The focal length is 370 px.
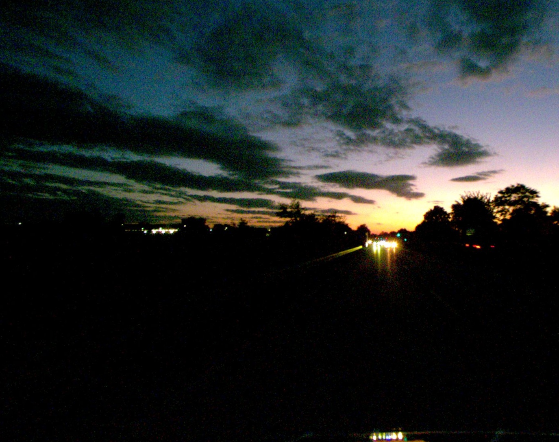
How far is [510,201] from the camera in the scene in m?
49.0

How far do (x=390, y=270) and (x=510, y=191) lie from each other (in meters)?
45.7

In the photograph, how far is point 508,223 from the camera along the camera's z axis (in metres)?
49.2

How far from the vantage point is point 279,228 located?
79704mm

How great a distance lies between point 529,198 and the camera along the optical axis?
158 feet

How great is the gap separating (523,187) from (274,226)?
45.7 metres

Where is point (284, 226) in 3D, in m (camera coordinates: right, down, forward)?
(1.18, 1.18, 80.08)

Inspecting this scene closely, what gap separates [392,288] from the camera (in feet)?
39.6

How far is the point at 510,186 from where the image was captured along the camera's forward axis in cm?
5315

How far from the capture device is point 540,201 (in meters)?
49.4

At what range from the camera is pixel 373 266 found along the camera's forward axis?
22.6 metres

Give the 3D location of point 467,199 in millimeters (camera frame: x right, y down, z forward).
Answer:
(37309, -4698, 68911)

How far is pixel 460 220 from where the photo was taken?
230 feet

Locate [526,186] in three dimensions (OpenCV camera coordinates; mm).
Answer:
(36279, -5503, 48886)

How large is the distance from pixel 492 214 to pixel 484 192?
506cm
